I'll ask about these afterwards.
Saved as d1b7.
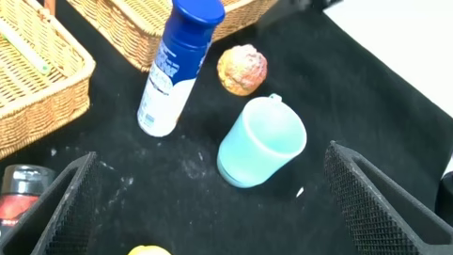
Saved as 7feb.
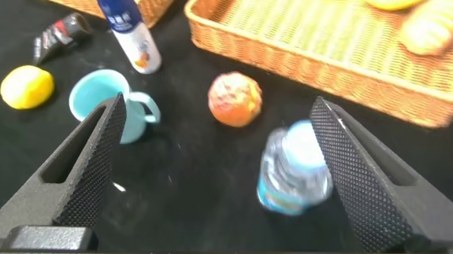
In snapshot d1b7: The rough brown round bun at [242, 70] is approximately 7.3 centimetres in width.
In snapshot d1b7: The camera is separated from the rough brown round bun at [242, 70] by 45.3 centimetres.
